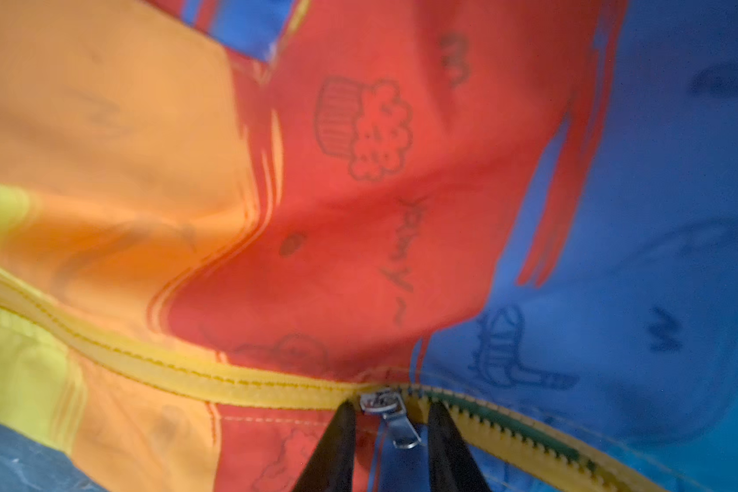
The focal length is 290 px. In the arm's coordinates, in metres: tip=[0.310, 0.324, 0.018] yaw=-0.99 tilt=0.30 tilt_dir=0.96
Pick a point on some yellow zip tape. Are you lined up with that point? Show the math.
Yellow zip tape: pixel (170, 365)
Going straight down, the gripper lands at: (384, 420)
Error right in the picture ≈ -0.071 m
Error up in the picture ≈ 0.016 m
Picture right, in the arm's axes = (cos(yaw), sin(yaw)) = (cos(-0.99), sin(-0.99)) = (0.549, -0.836)
Picture up, in the arm's axes = (-sin(yaw), cos(yaw)) = (0.836, 0.549)
Move = error right × picture right + error up × picture up = -0.071 × (0.549, -0.836) + 0.016 × (0.836, 0.549) = (-0.026, 0.068) m
Goal = tip + move = (0.310, 0.324) + (-0.026, 0.068) = (0.284, 0.392) m
Length of the move = √((-0.026)² + 0.068²) = 0.073 m
Lined up (within 0.02 m)? 0.073 ≥ 0.02, so no
